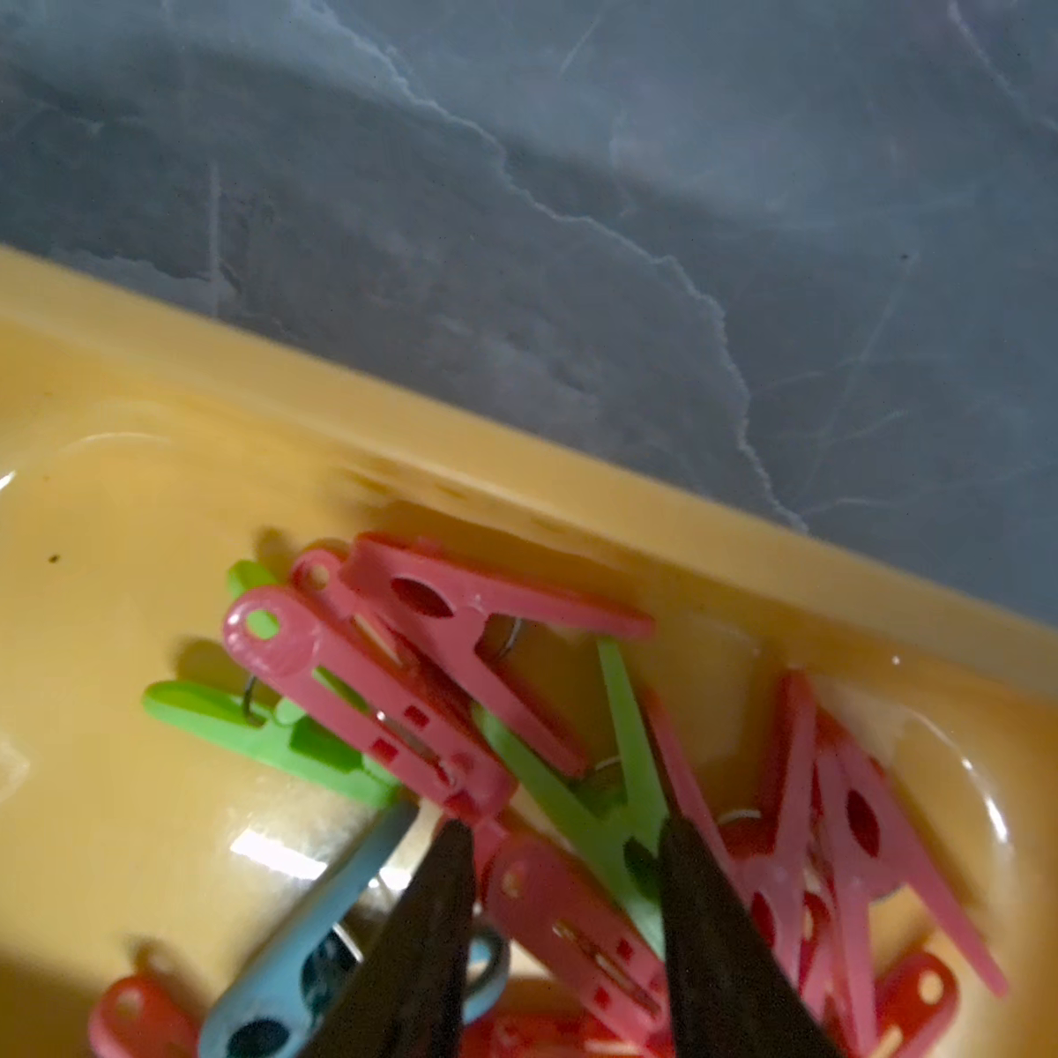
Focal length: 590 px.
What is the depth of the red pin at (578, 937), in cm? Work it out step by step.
Physical span: about 1.5 cm
Edges: (548, 970), (610, 903)
Span in pixels = sqrt((610 - 548)^2 + (970 - 903)^2) = 91 px
Depth = focal length * physical span / span in pixels = 590 * 1.5 / 91 = 9.7 cm
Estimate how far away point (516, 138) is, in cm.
11.4
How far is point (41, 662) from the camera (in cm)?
11.5
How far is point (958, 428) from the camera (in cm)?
11.6
